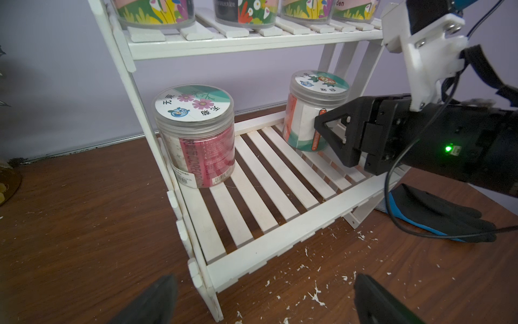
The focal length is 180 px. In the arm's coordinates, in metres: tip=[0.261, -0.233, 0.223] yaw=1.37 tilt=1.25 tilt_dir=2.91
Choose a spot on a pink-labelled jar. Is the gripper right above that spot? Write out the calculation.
Pink-labelled jar: at (196, 135)
Where the gripper would land: below the image
Gap right in the image ≈ -0.062 m
Gap up in the image ≈ 0.120 m
Image right, in the arm's axes = (cos(yaw), sin(yaw)) = (cos(1.37), sin(1.37)) = (0.199, 0.980)
Image up, in the arm's axes = (-sin(yaw), cos(yaw)) = (-0.980, 0.199)
Move = gap right * image right + gap up * image up = -0.062 * (0.199, 0.980) + 0.120 * (-0.980, 0.199) = (-0.130, -0.037) m
Target = tip + move = (0.261, -0.233) + (-0.130, -0.037) = (0.131, -0.270) m
Length of the move = sqrt((-0.130)^2 + (-0.037)^2) = 0.135 m
Lined up (within 0.02 m)? 0.135 >= 0.02, so no
